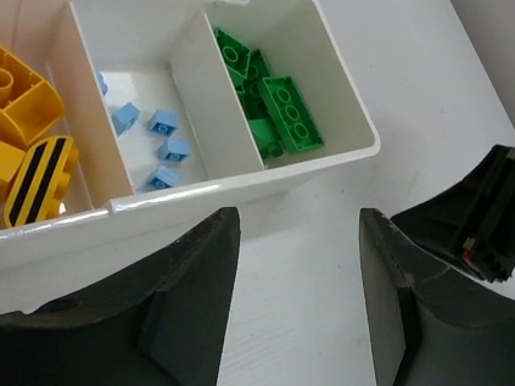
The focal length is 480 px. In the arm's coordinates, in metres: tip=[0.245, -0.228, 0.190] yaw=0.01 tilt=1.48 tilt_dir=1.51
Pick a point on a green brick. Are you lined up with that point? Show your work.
Green brick: pixel (287, 110)
Spot straight below the gripper: (125, 333)
Offset right in the image: about 0.076 m
Offset up in the image: about 0.173 m
Image right, in the arm's axes = (cos(yaw), sin(yaw)) = (cos(0.01), sin(0.01)) = (1.000, 0.010)
Image up, in the arm's axes = (-sin(yaw), cos(yaw)) = (-0.010, 1.000)
Move = offset right * image right + offset up * image up = 0.076 * (1.000, 0.010) + 0.173 * (-0.010, 1.000) = (0.074, 0.174) m
Goal = tip + move = (0.245, -0.228) + (0.074, 0.174) = (0.319, -0.054) m
Distance to move = sqrt(0.074^2 + 0.174^2) = 0.189 m
Lined up (within 0.02 m)? 0.189 >= 0.02, so no
